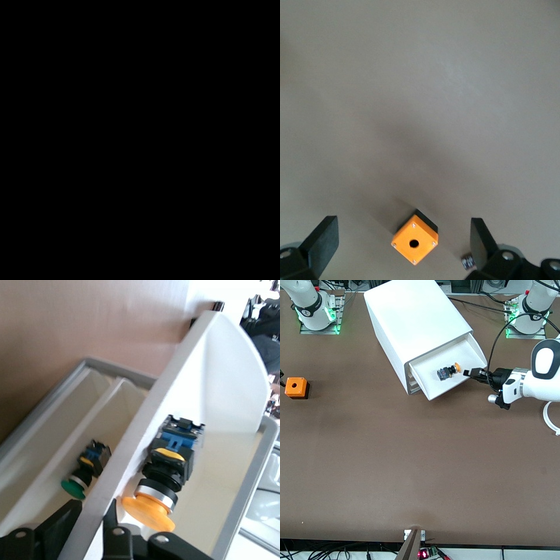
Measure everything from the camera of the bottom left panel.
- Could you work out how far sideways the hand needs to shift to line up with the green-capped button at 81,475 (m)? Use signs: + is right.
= -0.025
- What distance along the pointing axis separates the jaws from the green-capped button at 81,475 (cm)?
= 19.1
